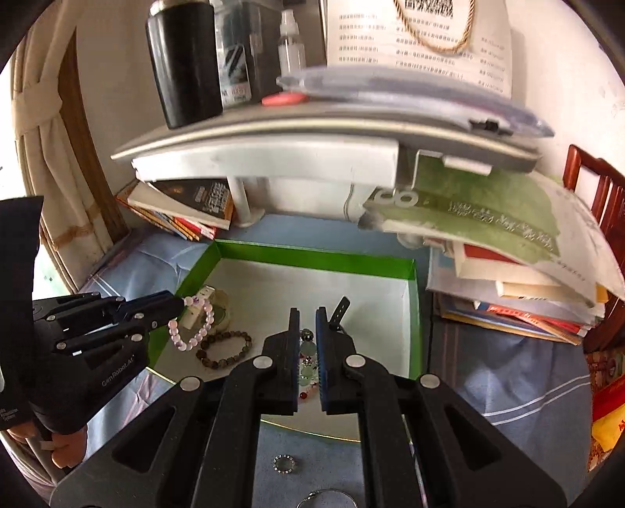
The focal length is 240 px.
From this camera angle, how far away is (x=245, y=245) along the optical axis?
1.045 ft

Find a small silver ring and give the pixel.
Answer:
(284, 464)

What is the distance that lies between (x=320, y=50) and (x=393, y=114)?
191mm

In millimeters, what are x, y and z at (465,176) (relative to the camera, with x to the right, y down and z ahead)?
(174, -87, 218)

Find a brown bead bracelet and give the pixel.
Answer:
(224,349)

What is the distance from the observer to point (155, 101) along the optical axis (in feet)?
1.382

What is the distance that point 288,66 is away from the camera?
8.81 inches

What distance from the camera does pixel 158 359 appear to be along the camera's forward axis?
0.734ft

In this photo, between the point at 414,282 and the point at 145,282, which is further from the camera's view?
the point at 145,282

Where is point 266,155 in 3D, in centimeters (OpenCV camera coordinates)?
(-2.8, -6.4, 14.6)

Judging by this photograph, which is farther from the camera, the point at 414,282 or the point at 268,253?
the point at 268,253

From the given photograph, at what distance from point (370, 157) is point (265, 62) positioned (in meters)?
0.224

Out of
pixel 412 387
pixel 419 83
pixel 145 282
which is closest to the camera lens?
pixel 412 387

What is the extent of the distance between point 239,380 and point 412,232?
0.553 feet

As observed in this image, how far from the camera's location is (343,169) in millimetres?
136

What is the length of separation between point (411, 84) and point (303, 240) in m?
0.340

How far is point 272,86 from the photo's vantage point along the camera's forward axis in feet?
0.805

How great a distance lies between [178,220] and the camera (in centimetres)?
43.4

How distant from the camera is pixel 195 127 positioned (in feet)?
0.584

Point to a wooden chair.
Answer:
(602, 195)
